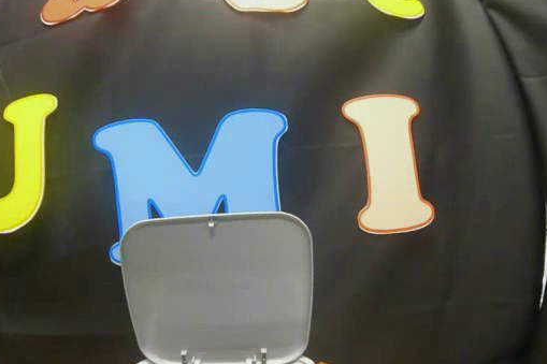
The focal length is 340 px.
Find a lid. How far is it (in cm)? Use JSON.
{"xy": [219, 265], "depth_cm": 33.3}
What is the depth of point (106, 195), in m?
0.582
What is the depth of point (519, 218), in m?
0.551
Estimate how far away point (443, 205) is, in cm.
59.0
